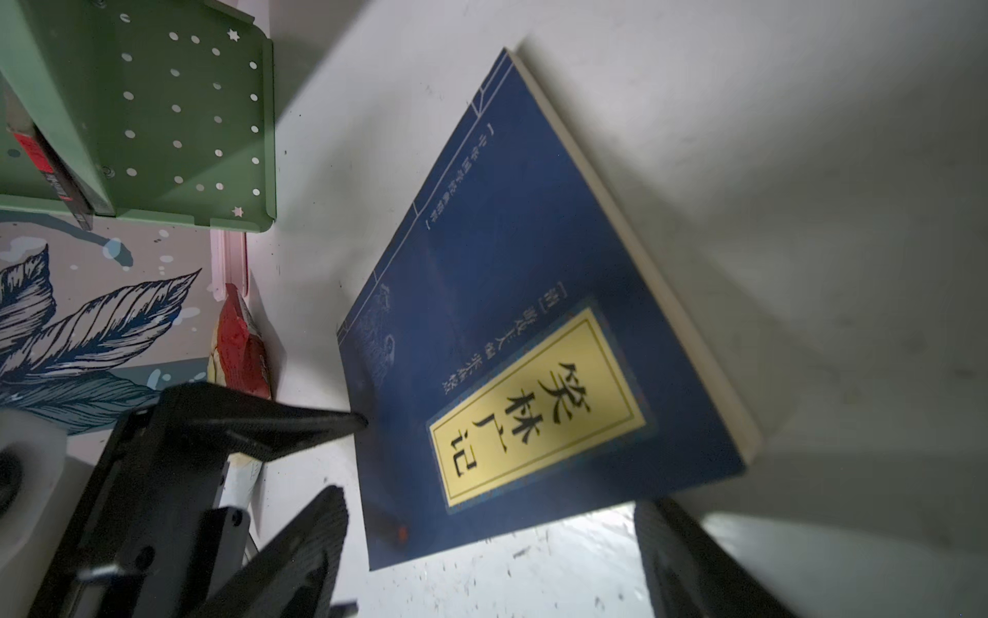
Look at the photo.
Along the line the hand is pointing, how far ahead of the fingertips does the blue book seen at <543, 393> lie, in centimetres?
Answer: 2.2cm.
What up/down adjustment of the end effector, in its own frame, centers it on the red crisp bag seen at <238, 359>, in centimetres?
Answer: Down: 12.6cm.
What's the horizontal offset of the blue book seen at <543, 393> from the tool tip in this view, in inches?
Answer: Right: 0.6in.
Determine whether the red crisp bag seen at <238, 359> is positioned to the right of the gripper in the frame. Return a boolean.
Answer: False
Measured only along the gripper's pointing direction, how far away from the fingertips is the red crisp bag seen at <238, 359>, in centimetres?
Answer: 24.3cm.
